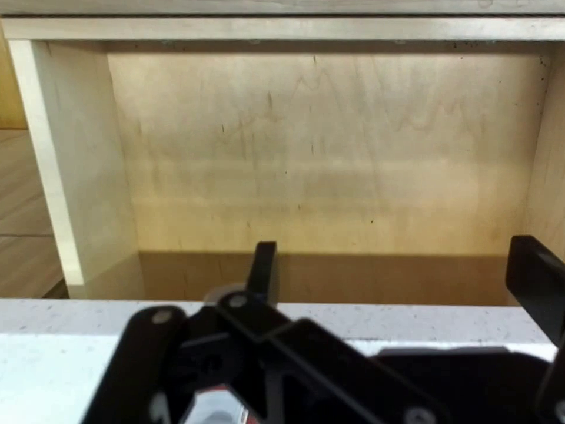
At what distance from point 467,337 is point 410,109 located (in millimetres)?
182

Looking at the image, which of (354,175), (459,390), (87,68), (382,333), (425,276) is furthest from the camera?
(425,276)

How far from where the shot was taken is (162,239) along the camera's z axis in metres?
0.40

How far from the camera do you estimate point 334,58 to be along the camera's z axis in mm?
327

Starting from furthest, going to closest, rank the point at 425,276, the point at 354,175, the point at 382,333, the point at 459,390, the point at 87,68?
the point at 425,276 > the point at 354,175 > the point at 87,68 > the point at 382,333 > the point at 459,390

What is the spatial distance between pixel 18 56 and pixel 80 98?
5.2 cm

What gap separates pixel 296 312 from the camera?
26.3cm

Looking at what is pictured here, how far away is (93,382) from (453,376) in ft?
0.79

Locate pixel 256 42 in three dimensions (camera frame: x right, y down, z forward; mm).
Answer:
(-19, -129, 328)

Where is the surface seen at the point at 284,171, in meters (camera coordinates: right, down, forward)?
(0.002, -0.035, 0.364)

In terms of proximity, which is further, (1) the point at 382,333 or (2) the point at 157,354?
(1) the point at 382,333

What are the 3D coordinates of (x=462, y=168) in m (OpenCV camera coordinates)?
(0.150, -0.036, 0.347)

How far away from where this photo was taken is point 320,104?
0.34 m

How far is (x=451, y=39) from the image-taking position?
23.1 centimetres

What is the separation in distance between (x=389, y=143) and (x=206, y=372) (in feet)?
0.91

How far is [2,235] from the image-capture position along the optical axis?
0.47 meters

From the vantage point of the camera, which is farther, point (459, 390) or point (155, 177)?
point (155, 177)

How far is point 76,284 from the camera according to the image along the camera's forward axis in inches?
12.48

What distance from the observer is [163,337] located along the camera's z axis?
102 mm

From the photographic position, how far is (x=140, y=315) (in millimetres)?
112

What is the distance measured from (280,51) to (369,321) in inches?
8.26

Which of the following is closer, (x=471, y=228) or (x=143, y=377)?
(x=143, y=377)
